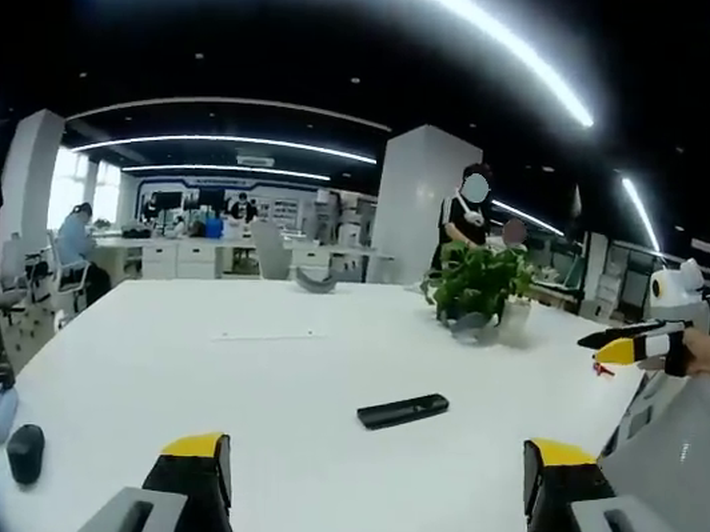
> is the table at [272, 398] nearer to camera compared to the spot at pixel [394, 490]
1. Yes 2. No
2. No
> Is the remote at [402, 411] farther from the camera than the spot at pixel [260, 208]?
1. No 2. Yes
1. No
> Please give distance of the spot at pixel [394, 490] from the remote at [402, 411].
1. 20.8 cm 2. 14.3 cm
2. 14.3 cm
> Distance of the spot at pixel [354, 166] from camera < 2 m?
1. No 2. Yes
1. No
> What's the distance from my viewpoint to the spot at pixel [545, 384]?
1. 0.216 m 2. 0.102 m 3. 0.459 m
3. 0.459 m
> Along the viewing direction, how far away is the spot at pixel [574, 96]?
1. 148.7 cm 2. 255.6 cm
1. 148.7 cm
